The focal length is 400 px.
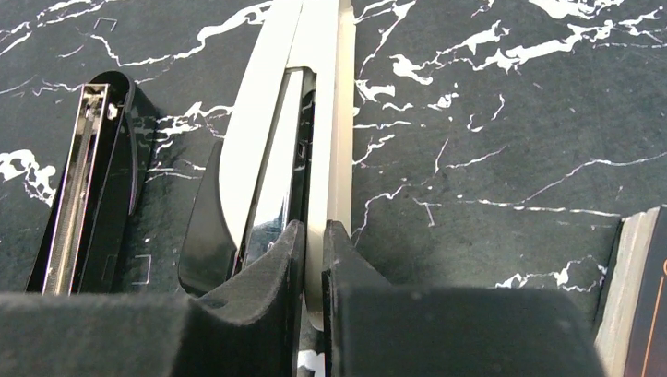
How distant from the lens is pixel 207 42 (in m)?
0.215

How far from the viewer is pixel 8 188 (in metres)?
0.208

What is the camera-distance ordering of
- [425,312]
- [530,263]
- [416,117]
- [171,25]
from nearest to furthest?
1. [425,312]
2. [530,263]
3. [416,117]
4. [171,25]

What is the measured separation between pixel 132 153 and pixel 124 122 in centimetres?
1.5

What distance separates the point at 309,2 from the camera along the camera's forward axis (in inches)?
7.12

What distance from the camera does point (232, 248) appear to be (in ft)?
0.503

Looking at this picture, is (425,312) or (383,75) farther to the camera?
(383,75)

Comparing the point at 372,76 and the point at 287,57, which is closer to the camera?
the point at 287,57

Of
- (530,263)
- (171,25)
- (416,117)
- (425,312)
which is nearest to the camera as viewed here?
(425,312)

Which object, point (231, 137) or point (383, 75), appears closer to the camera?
point (231, 137)

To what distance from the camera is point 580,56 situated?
0.179 meters

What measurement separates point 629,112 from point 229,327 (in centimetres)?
19.2

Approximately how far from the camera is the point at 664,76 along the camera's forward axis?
0.560 ft

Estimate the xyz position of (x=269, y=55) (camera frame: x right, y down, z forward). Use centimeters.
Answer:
(-2.8, -5.8, 17.5)

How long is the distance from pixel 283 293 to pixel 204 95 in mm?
154

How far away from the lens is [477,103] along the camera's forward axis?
180 millimetres

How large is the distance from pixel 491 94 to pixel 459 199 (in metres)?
0.052

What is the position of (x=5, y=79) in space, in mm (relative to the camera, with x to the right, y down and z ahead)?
(-192, -64, 231)

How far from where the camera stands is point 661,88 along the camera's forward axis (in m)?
0.169

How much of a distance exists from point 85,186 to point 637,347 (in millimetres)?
212

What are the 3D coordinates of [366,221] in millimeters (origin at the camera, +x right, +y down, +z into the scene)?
(14, 14, 172)

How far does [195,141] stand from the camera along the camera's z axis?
0.649ft

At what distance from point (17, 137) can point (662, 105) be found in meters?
0.317
